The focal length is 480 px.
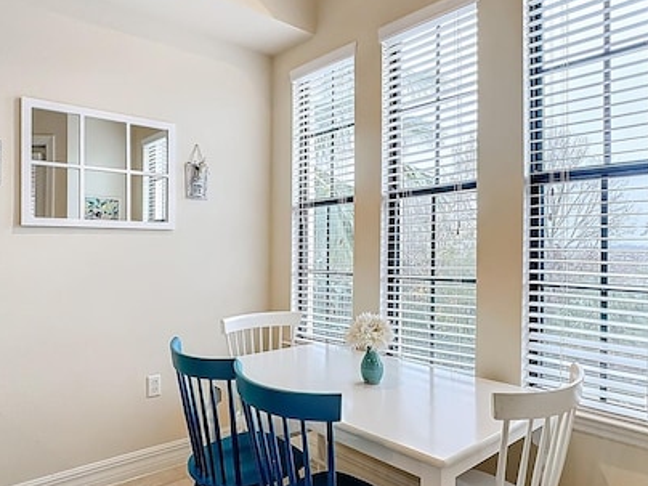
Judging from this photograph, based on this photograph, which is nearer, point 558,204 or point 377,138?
point 558,204

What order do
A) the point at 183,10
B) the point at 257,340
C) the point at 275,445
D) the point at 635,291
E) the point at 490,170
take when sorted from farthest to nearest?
the point at 257,340 > the point at 183,10 > the point at 490,170 > the point at 635,291 > the point at 275,445

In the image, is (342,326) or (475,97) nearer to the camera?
(475,97)

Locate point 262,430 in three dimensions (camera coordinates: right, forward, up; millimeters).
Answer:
(-195, 1472, -574)

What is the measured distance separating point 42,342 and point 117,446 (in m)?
0.74

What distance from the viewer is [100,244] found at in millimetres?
2528

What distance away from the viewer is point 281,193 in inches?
131

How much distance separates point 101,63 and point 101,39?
130 mm

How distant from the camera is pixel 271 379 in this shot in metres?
2.03

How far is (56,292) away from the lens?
2.37 meters

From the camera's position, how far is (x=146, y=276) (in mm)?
2724

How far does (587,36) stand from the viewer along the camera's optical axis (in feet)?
6.36

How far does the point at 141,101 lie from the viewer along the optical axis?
2.69m

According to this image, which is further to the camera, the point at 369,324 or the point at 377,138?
the point at 377,138

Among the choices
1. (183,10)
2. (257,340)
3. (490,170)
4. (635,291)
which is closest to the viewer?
(635,291)

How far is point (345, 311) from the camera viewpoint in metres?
2.92

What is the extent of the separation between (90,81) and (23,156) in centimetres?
55

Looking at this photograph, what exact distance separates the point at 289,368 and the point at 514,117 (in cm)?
146

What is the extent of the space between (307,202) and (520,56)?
4.98ft

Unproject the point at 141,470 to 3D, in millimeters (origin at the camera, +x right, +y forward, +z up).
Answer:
(-1046, 2672, -1298)

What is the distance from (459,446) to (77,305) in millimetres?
1979

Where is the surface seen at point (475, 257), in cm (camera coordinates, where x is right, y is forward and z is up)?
(67, 225, -6)

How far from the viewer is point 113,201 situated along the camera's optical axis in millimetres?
2573
